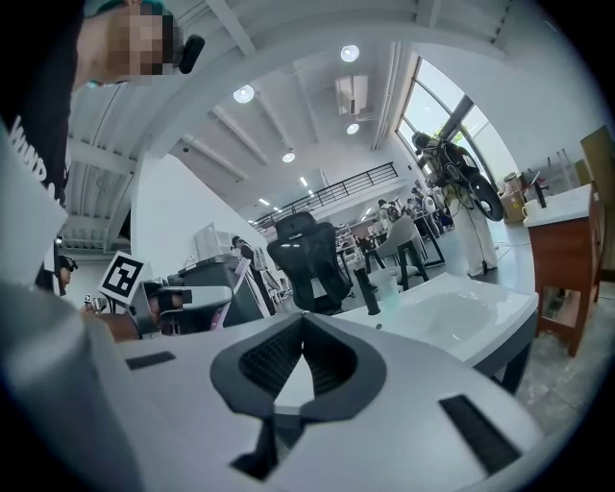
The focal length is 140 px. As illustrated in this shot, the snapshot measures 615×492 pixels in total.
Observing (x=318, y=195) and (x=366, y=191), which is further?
(x=318, y=195)

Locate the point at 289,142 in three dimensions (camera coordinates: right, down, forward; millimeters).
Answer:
(-717, -4247, 5375)

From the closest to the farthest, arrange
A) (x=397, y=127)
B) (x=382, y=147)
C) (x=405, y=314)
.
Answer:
1. (x=405, y=314)
2. (x=397, y=127)
3. (x=382, y=147)

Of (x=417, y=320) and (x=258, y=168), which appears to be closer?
(x=417, y=320)

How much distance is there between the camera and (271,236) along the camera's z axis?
6.20 metres

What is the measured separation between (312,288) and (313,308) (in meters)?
0.17

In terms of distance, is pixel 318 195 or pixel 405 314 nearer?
pixel 405 314

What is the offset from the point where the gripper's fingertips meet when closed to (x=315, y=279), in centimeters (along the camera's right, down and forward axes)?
(7.5, 21.9, 97.5)

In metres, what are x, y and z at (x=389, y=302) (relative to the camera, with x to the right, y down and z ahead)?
(0.297, 0.211, 0.458)

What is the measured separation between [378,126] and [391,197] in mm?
2986

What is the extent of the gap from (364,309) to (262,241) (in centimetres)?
472.3

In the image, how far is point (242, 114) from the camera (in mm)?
3869

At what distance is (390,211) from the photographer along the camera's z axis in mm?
3338

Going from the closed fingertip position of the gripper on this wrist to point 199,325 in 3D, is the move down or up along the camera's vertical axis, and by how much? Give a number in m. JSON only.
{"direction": "down", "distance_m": 0.079}

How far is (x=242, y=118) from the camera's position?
4.02 metres

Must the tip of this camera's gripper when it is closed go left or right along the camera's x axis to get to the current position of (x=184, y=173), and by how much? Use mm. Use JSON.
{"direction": "left", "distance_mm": 2604}

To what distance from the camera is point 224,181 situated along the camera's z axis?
19.499ft

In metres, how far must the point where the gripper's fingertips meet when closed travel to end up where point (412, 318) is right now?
0.45

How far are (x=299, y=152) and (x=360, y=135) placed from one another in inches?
110.60

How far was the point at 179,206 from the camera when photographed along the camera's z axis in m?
2.11

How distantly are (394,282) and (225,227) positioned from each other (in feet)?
12.16

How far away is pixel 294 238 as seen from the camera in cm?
99.3

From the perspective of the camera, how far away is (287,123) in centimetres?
461.4

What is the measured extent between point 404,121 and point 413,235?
19.423ft

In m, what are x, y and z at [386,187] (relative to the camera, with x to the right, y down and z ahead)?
(3.258, -2.264, 5.261)

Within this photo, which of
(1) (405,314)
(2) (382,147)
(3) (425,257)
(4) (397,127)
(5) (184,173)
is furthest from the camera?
(2) (382,147)

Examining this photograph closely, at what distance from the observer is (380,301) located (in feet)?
1.57
